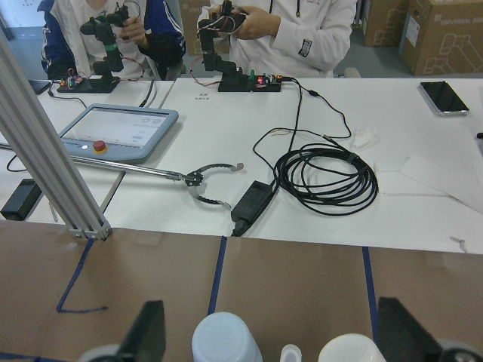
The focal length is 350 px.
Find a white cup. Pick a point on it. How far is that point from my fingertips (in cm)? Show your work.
Where the fingertips would meet: pixel (268, 307), depth ~ 16.0 cm
White cup: pixel (222, 335), depth ~ 33.9 cm
Ahead = object depth - fingertip depth = 33.9 - 16.0 = 17.9 cm
Right of the fingertips ~ -3.2 cm
Down from the fingertips ~ 9.2 cm
Total distance = sqrt(ahead**2 + right**2 + down**2) = sqrt(17.9**2 + (-3.2)**2 + 9.2**2) = 20.4 cm
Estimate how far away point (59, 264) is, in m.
0.603
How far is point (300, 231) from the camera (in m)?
0.703
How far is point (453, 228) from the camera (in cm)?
67.9
